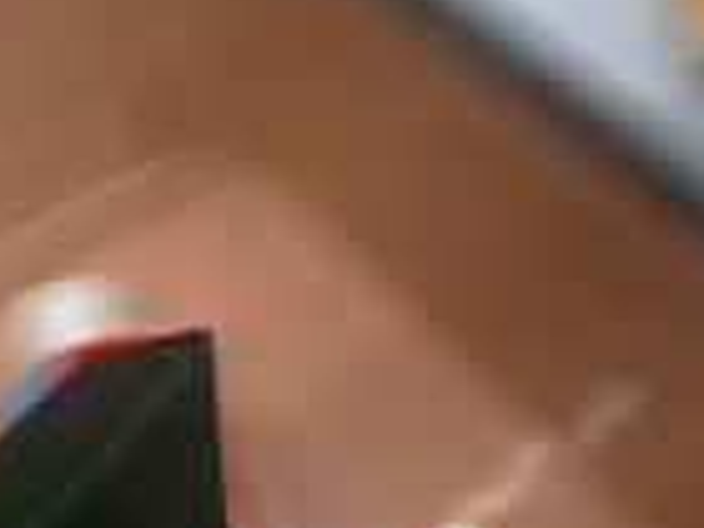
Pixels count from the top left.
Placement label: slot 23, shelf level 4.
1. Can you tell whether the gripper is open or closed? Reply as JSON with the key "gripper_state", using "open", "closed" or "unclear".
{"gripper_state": "unclear"}
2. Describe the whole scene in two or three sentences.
The view is a blurry close-up of brown, smooth-looking surfaces that meet along soft edges, with a pale streak at the lower right. A dark, pointed piece sits at the lower left, with red, blue and white patches just behind it. A light grey area with a dark border crosses the upper right corner.
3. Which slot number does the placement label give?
Slot 23
4. whats closer to the camera point (123, 22) or point (450, 72)
point (450, 72)
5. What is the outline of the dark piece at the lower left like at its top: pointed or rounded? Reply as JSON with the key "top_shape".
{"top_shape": "pointed"}
6. Quick one: depth of the spot @ (455, 128) in centimeters?
19.5 cm
7. What is the distance between the camera and point (253, 37) in centimeters?
24.3 cm
8. Is point (264, 103) farther from the camera than point (419, 168), or is it the other way around?
point (264, 103)
